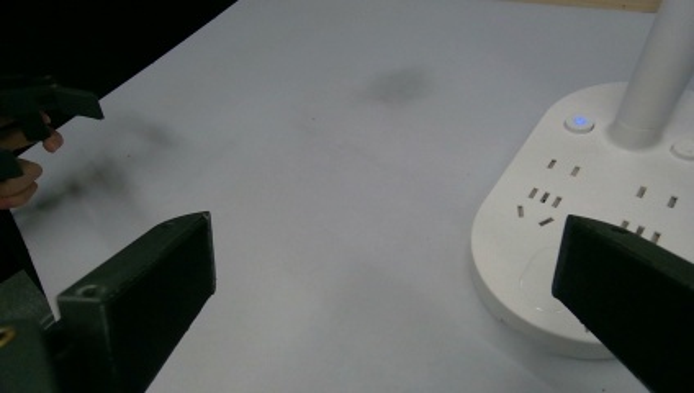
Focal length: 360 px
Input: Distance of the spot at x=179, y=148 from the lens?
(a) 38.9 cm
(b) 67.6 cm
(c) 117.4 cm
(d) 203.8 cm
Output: (a)
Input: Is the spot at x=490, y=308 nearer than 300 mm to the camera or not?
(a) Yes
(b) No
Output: (a)
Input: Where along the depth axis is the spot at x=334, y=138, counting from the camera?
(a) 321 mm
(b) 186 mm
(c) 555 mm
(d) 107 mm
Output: (a)
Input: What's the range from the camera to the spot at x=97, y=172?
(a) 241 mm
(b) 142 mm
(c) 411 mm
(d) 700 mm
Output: (c)
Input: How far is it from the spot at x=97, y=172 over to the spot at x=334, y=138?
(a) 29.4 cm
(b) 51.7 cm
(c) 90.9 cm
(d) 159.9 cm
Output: (a)
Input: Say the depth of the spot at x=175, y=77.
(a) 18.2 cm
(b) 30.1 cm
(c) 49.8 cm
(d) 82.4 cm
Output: (c)
